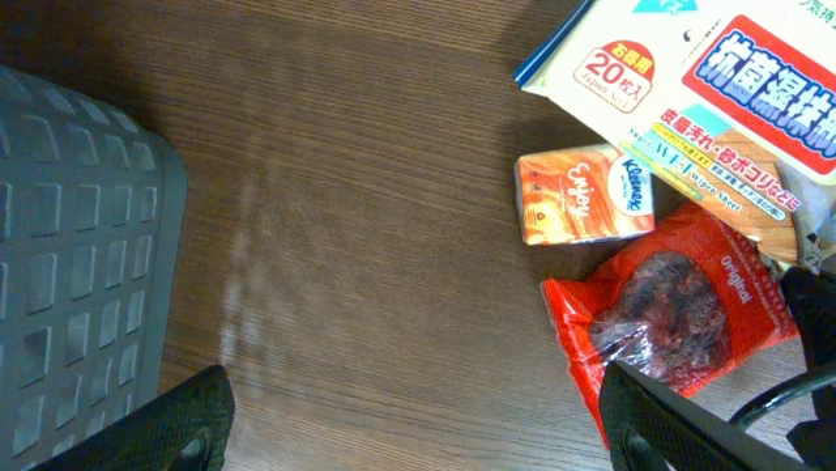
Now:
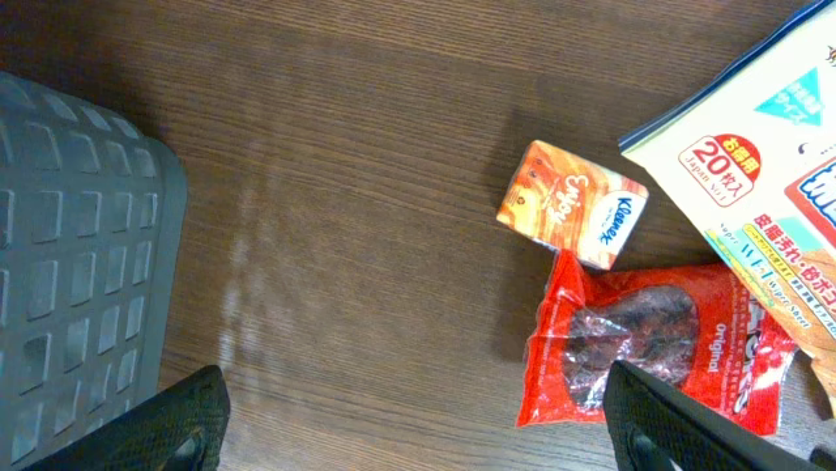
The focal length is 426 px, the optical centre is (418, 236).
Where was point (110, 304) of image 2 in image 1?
[110, 298]
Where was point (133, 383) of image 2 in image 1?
[135, 378]
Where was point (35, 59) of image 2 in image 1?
[34, 53]
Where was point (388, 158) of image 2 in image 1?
[388, 151]
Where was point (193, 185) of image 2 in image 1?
[193, 179]
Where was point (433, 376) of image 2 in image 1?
[434, 369]
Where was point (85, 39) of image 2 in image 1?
[83, 33]
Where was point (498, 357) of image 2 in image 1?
[499, 351]
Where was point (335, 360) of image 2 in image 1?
[336, 354]
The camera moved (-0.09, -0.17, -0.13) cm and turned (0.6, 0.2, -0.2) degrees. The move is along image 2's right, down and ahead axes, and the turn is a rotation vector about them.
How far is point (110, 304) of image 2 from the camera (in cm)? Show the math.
In image 1: (110, 298)
Lens distortion: small
Without the rotation = (110, 298) rotated by (-0.6, -0.2, 0.2) degrees = (107, 302)
Shift in x = 107 - 110 = -3 px, too small to triangulate
Estimated depth ~ 24.3 cm
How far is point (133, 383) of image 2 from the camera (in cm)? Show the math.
In image 1: (135, 378)
Lens distortion: small
Without the rotation = (135, 378) rotated by (-0.6, -0.2, 0.2) degrees = (131, 382)
Shift in x = 131 - 133 = -2 px, too small to triangulate
Estimated depth ~ 28.4 cm
